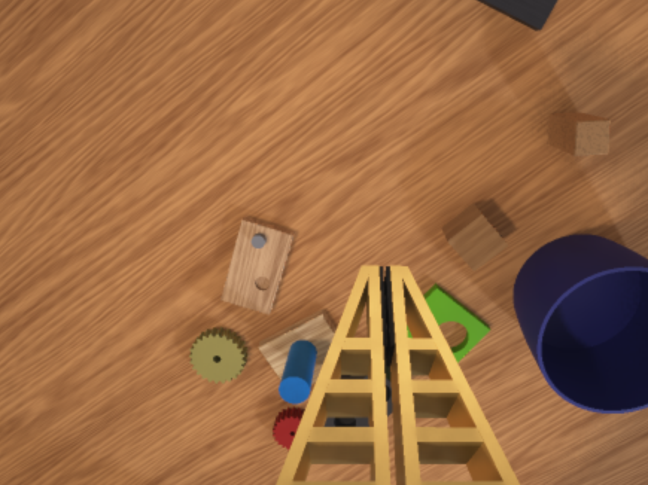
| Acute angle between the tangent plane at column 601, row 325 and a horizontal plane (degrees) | 0 |
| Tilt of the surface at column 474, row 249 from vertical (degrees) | 90 |
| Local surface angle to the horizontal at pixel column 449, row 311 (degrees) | 1 |
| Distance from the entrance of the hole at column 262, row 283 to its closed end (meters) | 0.004 |
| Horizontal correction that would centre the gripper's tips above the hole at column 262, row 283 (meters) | 0.170 |
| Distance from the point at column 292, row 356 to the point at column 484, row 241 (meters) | 0.193 |
